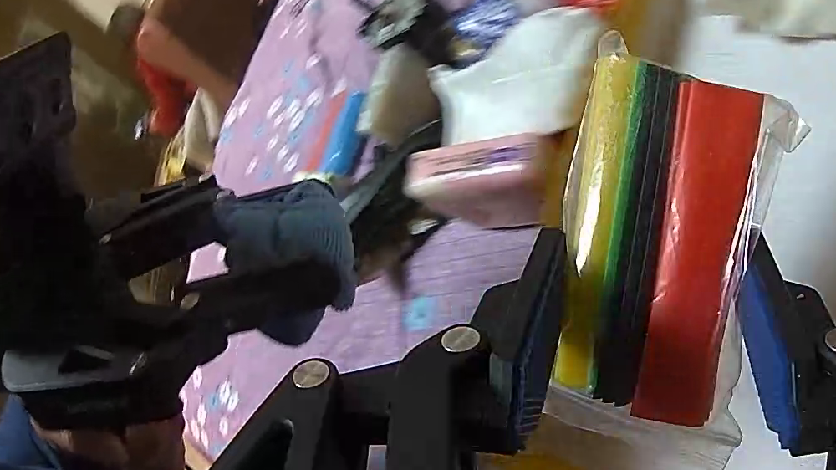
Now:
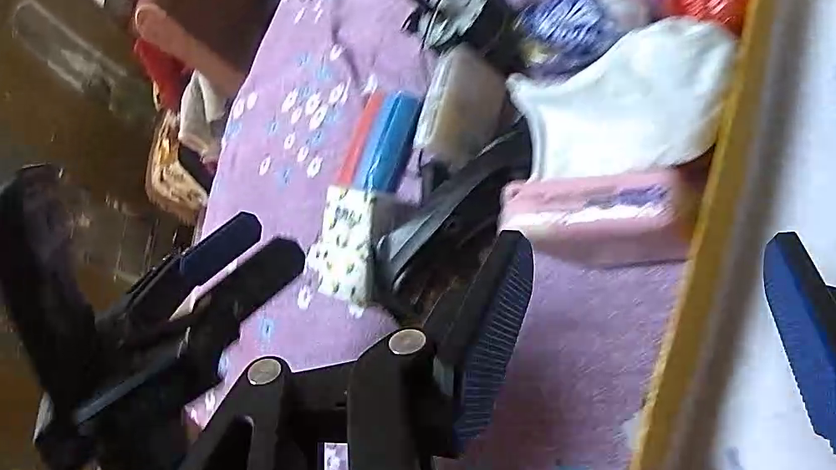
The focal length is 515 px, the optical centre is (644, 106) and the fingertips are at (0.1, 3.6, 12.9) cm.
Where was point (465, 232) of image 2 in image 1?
[394, 203]
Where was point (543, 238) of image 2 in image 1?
[437, 195]
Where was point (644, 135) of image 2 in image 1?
[524, 108]
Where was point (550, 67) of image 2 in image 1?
[473, 60]
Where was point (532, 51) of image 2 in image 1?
[462, 46]
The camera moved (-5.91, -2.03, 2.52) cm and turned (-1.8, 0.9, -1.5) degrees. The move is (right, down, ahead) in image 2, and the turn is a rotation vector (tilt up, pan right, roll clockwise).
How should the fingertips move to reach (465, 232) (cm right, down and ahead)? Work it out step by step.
Same point in image 1: (394, 203)
Lens distortion: too large to triangulate
Depth ≈ 24.2 cm
Right of the camera ≈ -9.0 cm
Down from the camera ≈ 6.3 cm
From the fingertips = (right, down, depth) - fingertips = (-9.0, 6.3, 24.2) - (0.1, 3.6, 12.9) = (-9.1, 2.7, 11.3) cm
Between the fingers? no
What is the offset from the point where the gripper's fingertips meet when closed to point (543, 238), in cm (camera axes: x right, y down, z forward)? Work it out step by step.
Same point in image 1: (437, 195)
Lens distortion: too large to triangulate
Depth ≈ 19.9 cm
Right of the camera ≈ -4.1 cm
Down from the camera ≈ 5.3 cm
From the fingertips = (right, down, depth) - fingertips = (-4.1, 5.3, 19.9) - (0.1, 3.6, 12.9) = (-4.2, 1.7, 7.0) cm
Between the fingers? no
